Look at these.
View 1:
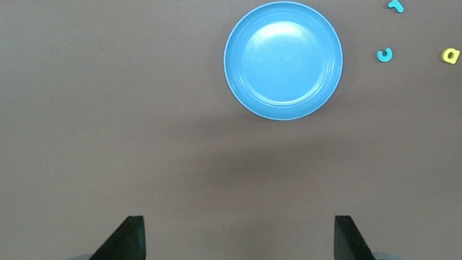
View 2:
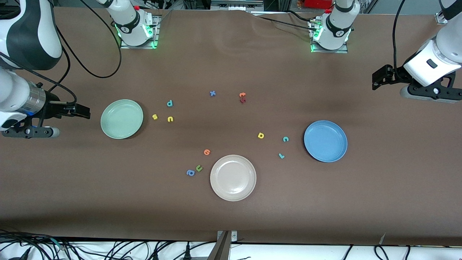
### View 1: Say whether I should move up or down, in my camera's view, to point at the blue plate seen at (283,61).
up

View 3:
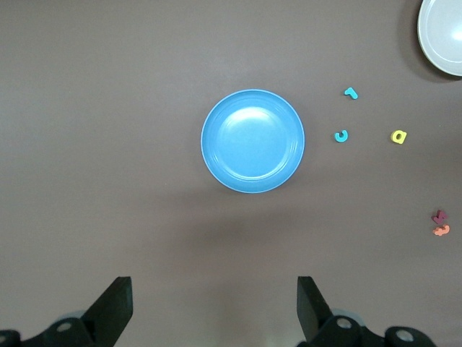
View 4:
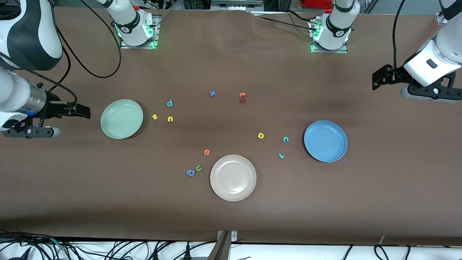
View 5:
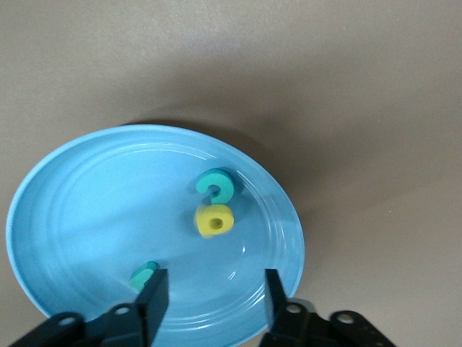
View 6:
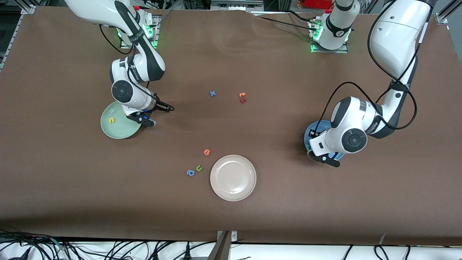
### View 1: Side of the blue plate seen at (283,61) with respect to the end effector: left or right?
right

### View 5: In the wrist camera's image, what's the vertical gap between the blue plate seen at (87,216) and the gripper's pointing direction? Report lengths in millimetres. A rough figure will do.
32 up

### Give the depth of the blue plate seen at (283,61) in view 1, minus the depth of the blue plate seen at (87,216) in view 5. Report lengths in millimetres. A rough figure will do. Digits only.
356

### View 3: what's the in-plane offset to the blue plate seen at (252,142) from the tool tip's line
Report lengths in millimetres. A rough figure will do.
48 to the right / 96 up

